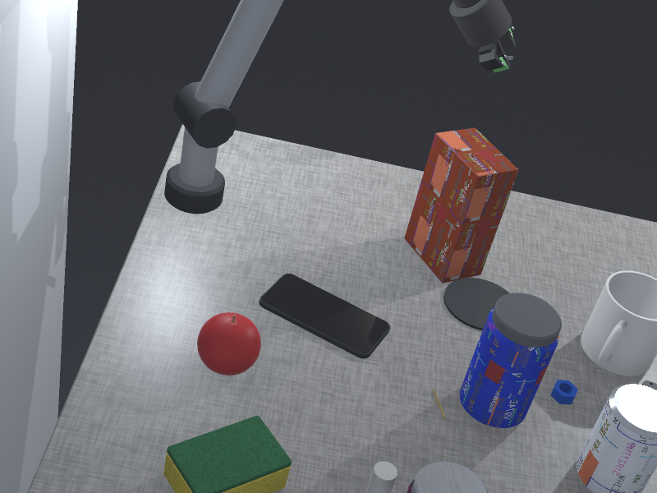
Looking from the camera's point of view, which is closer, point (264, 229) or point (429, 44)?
point (264, 229)

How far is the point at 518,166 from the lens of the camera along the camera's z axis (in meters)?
3.314

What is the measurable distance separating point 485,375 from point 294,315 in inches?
9.47

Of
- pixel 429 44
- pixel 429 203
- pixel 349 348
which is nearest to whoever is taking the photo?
pixel 349 348

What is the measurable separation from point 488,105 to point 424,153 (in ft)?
1.465

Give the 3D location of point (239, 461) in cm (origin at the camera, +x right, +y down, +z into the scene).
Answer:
(-8.5, 20.5, 100.6)

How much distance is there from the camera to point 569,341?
130.3 cm

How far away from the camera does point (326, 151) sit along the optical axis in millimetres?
1538

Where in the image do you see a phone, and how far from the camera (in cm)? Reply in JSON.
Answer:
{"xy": [325, 315], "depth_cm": 124.2}

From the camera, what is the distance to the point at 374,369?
1.198 metres

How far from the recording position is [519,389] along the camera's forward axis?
111.9 cm

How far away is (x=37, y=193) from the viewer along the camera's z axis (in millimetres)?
1458

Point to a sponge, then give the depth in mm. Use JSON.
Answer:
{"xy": [229, 461], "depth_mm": 1004}

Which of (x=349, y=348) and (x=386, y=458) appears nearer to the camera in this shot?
(x=386, y=458)

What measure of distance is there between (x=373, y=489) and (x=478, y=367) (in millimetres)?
205

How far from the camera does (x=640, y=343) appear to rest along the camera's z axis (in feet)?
4.066

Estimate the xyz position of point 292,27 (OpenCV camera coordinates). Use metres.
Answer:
(-0.128, -0.784, 3.770)

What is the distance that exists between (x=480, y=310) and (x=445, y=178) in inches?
6.66

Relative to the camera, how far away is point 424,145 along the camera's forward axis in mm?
3307
